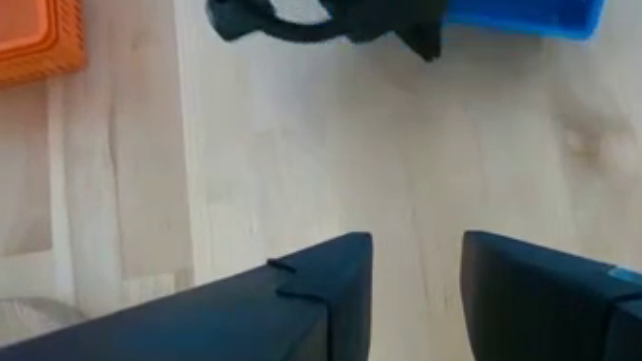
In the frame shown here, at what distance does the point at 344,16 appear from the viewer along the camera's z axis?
0.864ft

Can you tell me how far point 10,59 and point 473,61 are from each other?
0.947ft

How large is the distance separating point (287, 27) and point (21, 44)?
0.17 meters

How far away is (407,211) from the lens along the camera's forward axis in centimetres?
38.6

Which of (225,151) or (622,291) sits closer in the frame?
(622,291)

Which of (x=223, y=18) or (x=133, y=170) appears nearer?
(x=223, y=18)

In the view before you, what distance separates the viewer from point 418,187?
38.8 centimetres

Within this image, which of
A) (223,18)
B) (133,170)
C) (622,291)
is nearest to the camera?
(622,291)

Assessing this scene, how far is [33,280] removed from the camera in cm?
41.1

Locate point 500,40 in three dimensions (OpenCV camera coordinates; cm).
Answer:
(12.0, -9.3, 39.9)

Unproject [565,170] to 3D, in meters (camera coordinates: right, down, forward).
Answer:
(0.154, -0.007, 0.377)

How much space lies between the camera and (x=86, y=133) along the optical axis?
0.43m

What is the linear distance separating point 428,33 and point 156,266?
0.732ft

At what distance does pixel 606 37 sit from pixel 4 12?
1.348ft

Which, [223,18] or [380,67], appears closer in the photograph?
[223,18]

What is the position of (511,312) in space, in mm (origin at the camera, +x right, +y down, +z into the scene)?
(26, 18, 82)

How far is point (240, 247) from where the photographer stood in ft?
1.30

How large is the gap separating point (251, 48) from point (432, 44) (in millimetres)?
131

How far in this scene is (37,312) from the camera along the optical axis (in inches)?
14.69

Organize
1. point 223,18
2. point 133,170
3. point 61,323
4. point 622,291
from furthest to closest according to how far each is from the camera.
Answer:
point 133,170 → point 61,323 → point 223,18 → point 622,291

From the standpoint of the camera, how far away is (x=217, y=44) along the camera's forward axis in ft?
1.40

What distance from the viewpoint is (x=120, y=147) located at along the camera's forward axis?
1.382 ft

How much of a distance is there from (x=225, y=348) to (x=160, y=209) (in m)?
0.38
